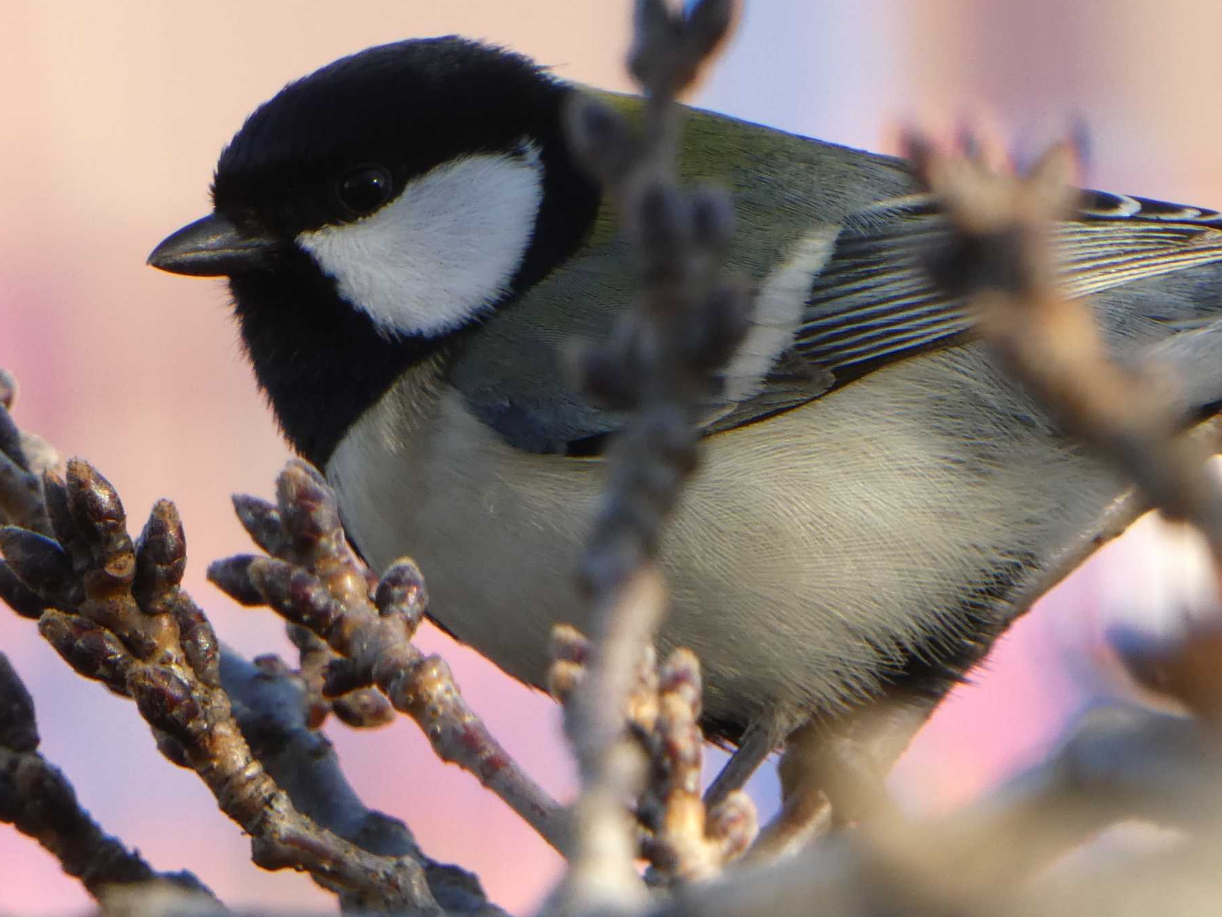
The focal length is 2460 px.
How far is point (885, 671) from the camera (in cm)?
25.9
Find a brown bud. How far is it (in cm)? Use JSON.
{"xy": [160, 559], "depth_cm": 20.0}
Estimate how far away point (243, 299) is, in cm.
27.8
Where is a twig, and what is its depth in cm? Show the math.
Location: (370, 630)
Edge pixels: (244, 496), (560, 846)
Span in pixels = √((560 - 244)² + (846 - 496)²) = 472 px
True span ≈ 3.8 cm
Distance from the camera = focal length · true span / span in pixels = 2460 · 3.8 / 472 = 19.8 cm
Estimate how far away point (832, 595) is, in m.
0.25
